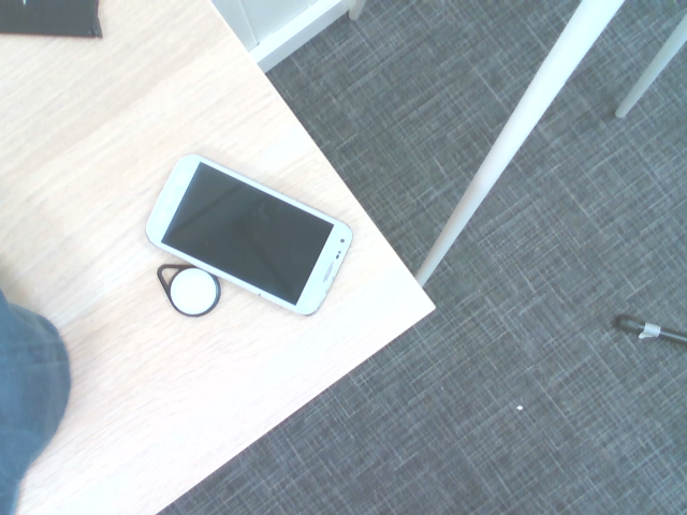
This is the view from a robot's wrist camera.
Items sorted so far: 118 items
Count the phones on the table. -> One
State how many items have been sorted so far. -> So far, 118 items have been sorted.
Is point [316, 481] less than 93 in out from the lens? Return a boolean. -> true
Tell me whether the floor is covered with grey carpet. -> Yes, it is
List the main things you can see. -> Phone, round tag, table, carpet, cable
